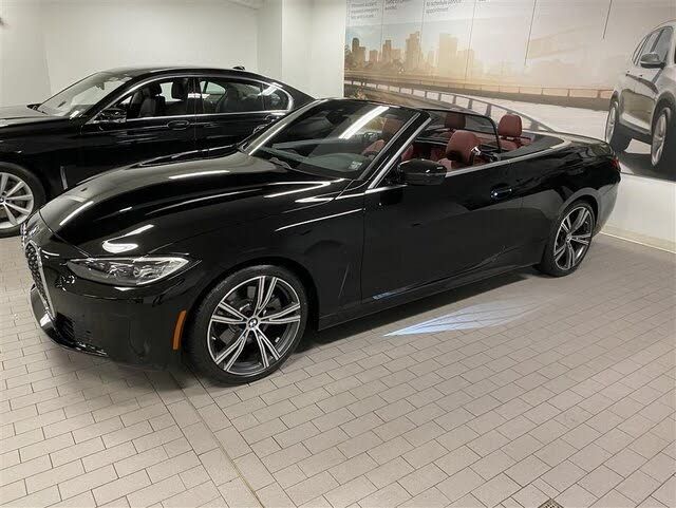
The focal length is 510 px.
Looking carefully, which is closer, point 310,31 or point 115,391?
point 115,391

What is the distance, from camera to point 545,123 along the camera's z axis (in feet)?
18.7

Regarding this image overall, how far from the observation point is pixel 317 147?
302cm

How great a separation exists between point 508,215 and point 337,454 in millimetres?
1903

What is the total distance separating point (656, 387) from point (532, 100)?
161 inches

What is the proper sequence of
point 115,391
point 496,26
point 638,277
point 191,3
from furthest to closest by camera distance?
point 191,3, point 496,26, point 638,277, point 115,391

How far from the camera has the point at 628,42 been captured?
4.82 metres

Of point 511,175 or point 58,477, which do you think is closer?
point 58,477

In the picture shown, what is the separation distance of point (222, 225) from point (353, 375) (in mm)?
1002

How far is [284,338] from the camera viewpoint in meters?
2.50

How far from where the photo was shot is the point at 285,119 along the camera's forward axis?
10.8 feet

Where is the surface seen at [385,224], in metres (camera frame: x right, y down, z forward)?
(0.24, -0.15, 2.62)

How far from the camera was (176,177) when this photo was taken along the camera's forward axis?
2539 mm

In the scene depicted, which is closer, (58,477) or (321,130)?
(58,477)

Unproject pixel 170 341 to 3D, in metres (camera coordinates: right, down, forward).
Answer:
(-0.70, 0.37, 2.14)

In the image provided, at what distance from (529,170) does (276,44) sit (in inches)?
270

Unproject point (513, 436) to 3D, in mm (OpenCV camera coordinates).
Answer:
(751, 780, 2186)

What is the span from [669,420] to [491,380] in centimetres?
79

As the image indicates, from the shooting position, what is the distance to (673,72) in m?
4.42

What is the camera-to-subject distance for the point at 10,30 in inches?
266

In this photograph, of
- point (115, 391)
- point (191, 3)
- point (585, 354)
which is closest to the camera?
point (115, 391)

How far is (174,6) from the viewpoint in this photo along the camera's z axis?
860 centimetres

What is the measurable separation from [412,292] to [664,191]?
324 cm
